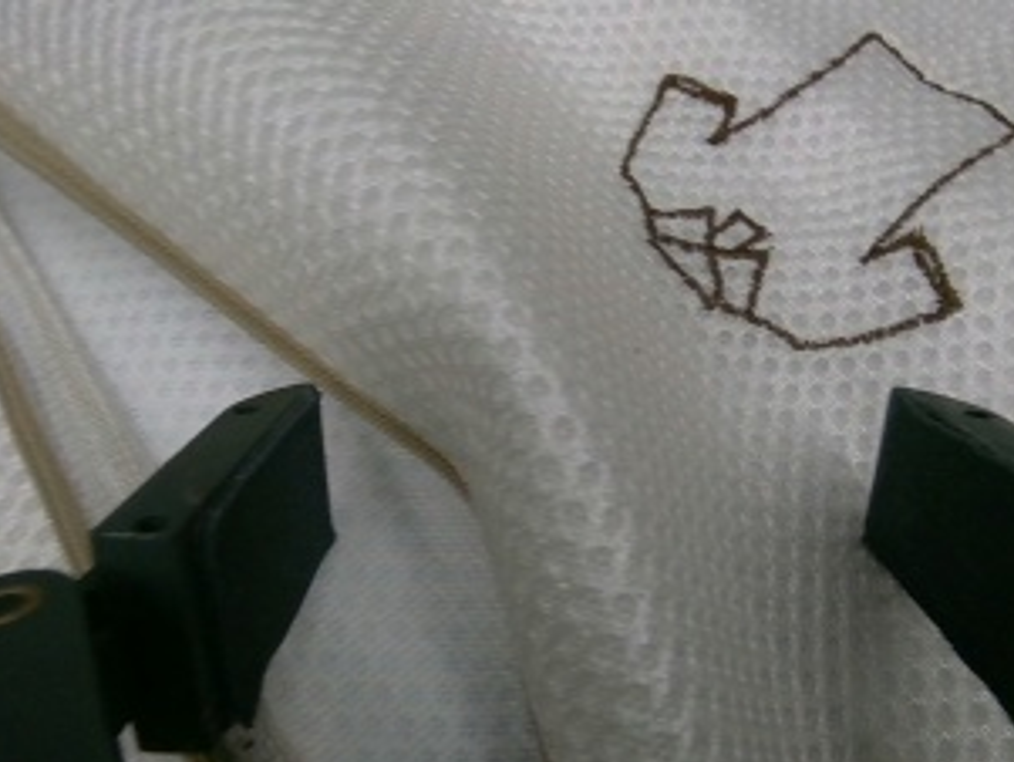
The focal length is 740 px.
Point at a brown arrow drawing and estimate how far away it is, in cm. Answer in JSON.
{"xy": [769, 187], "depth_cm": 12.7}
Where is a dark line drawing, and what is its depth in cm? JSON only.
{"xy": [894, 241], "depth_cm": 12.1}
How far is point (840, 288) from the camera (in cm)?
11.7
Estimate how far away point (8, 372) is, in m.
0.096
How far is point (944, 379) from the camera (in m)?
0.095
